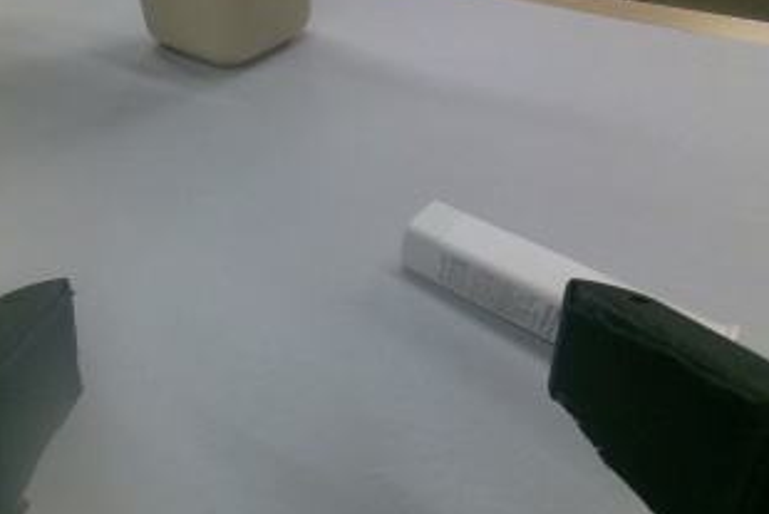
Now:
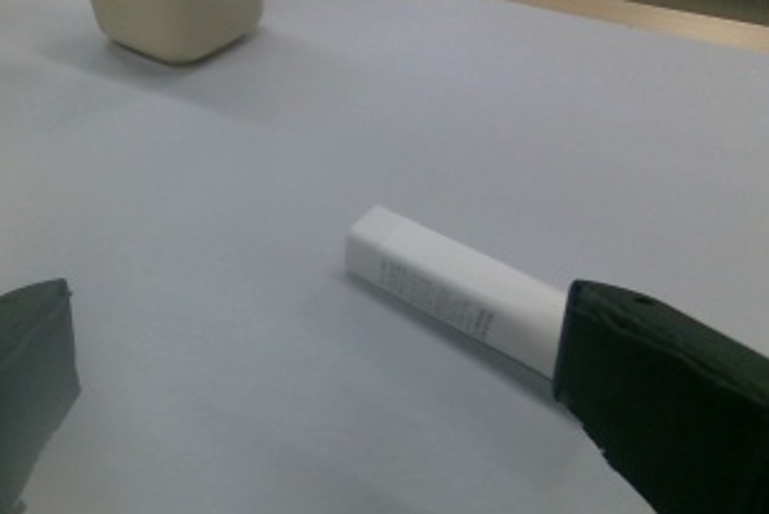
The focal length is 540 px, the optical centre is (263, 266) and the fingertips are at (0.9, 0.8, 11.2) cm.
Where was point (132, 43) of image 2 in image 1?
[180, 45]
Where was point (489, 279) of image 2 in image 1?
[556, 273]
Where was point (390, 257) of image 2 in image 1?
[451, 251]
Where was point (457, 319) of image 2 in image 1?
[521, 315]
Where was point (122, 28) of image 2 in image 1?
[171, 30]
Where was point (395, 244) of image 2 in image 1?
[455, 239]
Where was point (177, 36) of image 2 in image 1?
[225, 38]
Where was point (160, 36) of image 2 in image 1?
[208, 38]
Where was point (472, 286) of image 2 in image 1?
[536, 281]
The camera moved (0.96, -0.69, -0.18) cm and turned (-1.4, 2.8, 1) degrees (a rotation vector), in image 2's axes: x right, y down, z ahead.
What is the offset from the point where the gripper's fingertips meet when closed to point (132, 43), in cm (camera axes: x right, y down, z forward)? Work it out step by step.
Same point in image 1: (180, 45)
Lens distortion: small
Without the rotation = (180, 45) rotated by (1.4, -2.8, -1) degrees = (148, 29)
Disparity in x = 148 - 132 = 16 px
Pixels from centre = 148 - 263 = -115 px
Depth = (focal length · move right - pixels from centre · move ahead) / disparity = (540 · 0.96 - (-115) · (-0.18)) / 16 = (518.4 - 20.7) / 16 = 497.7 / 16 = 31.1 cm
Right of the camera = (x - centre x) · depth / focal length = (132 - 263) · 31.1 / 540 = -7.5 cm
Down from the camera = (y - centre y) · depth / focal length = (43 - 266) · 31.1 / 540 = -12.8 cm
From the fingertips = (right, down, depth) - fingertips = (-7.5, -12.8, 31.1) - (0.9, 0.8, 11.2) = (-8.4, -13.6, 19.9) cm
If I closed now, would that point be between the fingertips? no
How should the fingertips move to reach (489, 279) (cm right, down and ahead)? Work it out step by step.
Same point in image 1: (556, 273)
Lens distortion: small
Without the rotation = (556, 273) rotated by (1.4, -2.8, -1) degrees = (523, 255)
Disparity in x = 523 - 489 = 34 px
Pixels from centre = 523 - 263 = 260 px
Depth = (focal length · move right - pixels from centre · move ahead) / disparity = (540 · 0.96 - 260 · (-0.18)) / 34 = (518.4 - (-46.8)) / 34 = 565.2 / 34 = 16.6 cm
Right of the camera = (x - centre x) · depth / focal length = (489 - 263) · 16.6 / 540 = 6.9 cm
Down from the camera = (y - centre y) · depth / focal length = (279 - 266) · 16.6 / 540 = 0.4 cm
From the fingertips = (right, down, depth) - fingertips = (6.9, 0.4, 16.6) - (0.9, 0.8, 11.2) = (6.0, -0.4, 5.4) cm
If I closed now, would that point be between the fingertips? no
